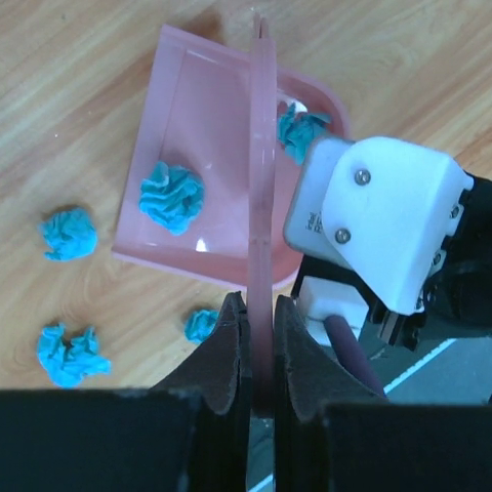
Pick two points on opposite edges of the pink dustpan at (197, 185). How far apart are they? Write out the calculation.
True size ≈ 15.2 cm
Endpoints: (177, 272), (229, 48)
Apparent size = sqrt((229 - 177)^2 + (272 - 48)^2) = 230 px
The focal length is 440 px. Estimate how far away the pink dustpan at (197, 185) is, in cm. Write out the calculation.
Depth = focal length * true size / apparent size = 440 * 15.2 / 230 = 29.1 cm
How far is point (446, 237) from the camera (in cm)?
18.1
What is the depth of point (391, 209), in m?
0.14
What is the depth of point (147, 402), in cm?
3.3
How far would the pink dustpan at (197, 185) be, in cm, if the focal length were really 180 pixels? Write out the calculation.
Depth = focal length * true size / apparent size = 180 * 15.2 / 230 = 11.9 cm
